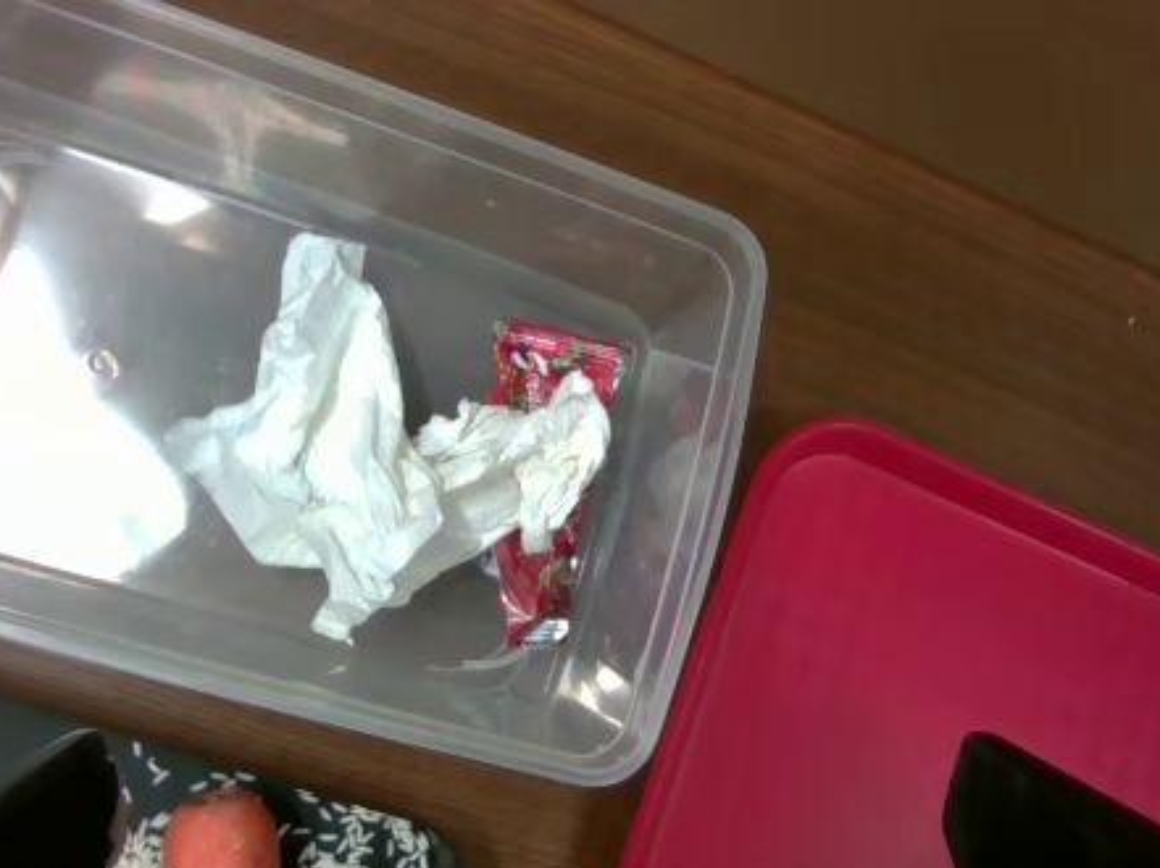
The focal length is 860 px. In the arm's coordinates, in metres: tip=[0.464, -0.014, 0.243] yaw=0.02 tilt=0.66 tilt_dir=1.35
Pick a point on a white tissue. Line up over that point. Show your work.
White tissue: pixel (361, 503)
Going straight down, the gripper lands at: (418, 671)
Gap right in the picture ~ -0.024 m
Gap up in the picture ~ 0.059 m
Picture right, in the arm's axes = (cos(yaw), sin(yaw)) = (cos(0.02), sin(0.02)) = (1.000, 0.020)
Picture up, in the arm's axes = (-sin(yaw), cos(yaw)) = (-0.020, 1.000)
Move = gap right * picture right + gap up * picture up = -0.024 * (1.000, 0.020) + 0.059 * (-0.020, 1.000) = (-0.025, 0.059) m
New position = tip + move = (0.464, -0.014) + (-0.025, 0.059) = (0.439, 0.045) m
Length of the move = sqrt((-0.025)**2 + 0.059**2) = 0.064 m
Lined up before moving (within 0.02 m)? 0.064 >= 0.02, so no
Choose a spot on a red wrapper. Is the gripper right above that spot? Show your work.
Red wrapper: pixel (543, 353)
Going straight down, the gripper lands at: (418, 671)
Gap right in the picture ~ 0.045 m
Gap up in the picture ~ 0.126 m
Picture right, in the arm's axes = (cos(yaw), sin(yaw)) = (cos(0.02), sin(0.02)) = (1.000, 0.020)
Picture up, in the arm's axes = (-sin(yaw), cos(yaw)) = (-0.020, 1.000)
Move = gap right * picture right + gap up * picture up = 0.045 * (1.000, 0.020) + 0.126 * (-0.020, 1.000) = (0.042, 0.127) m
New position = tip + move = (0.464, -0.014) + (0.042, 0.127) = (0.506, 0.113) m
Length of the move = sqrt(0.042**2 + 0.127**2) = 0.134 m
Lined up (within 0.02 m)? 0.134 >= 0.02, so no
